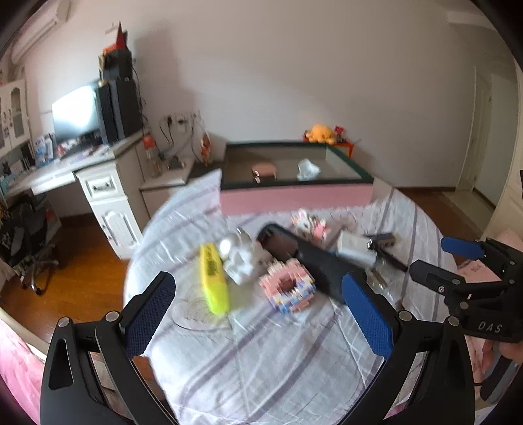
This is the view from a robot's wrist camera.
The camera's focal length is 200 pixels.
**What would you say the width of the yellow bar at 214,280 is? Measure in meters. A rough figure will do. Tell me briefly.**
Edge to edge, the yellow bar at 214,280 spans 0.03m.

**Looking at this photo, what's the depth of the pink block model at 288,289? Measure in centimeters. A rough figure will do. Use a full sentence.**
Relative to the camera, the pink block model at 288,289 sits at a depth of 19cm.

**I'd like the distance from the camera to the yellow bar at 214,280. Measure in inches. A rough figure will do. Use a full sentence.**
The distance between the lens and the yellow bar at 214,280 is 8in.

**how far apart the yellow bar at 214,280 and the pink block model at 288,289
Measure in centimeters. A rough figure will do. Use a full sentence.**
The Euclidean distance from the yellow bar at 214,280 to the pink block model at 288,289 measures 8cm.

